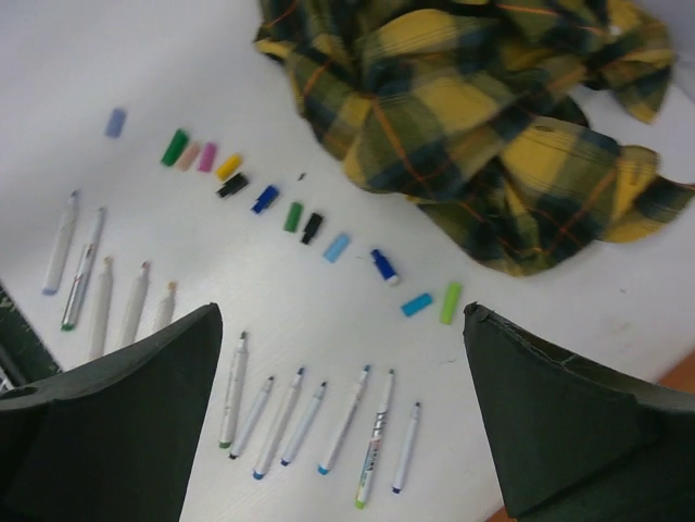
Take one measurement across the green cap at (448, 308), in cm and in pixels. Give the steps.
Real span ~ 4.3 cm
Opposite edges: (444, 324), (456, 283)
Apparent span = sqrt((456 - 444)**2 + (324 - 283)**2) = 43 px
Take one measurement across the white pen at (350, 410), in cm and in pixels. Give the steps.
Real span ~ 11.0 cm
Opposite edges: (322, 474), (369, 368)
Apparent span = sqrt((369 - 322)**2 + (474 - 368)**2) = 116 px
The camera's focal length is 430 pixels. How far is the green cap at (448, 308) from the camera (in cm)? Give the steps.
Depth = focal length * real span / apparent span = 430 * 4.3 / 43 = 43.0 cm
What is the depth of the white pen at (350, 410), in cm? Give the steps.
Depth = focal length * real span / apparent span = 430 * 11.0 / 116 = 40.8 cm
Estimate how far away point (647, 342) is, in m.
0.426
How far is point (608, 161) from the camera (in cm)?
34.4
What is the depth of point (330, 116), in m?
0.411
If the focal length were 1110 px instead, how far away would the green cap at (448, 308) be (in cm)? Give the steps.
Depth = focal length * real span / apparent span = 1110 * 4.3 / 43 = 111.0 cm
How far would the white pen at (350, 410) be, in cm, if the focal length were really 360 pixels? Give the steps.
Depth = focal length * real span / apparent span = 360 * 11.0 / 116 = 34.1 cm
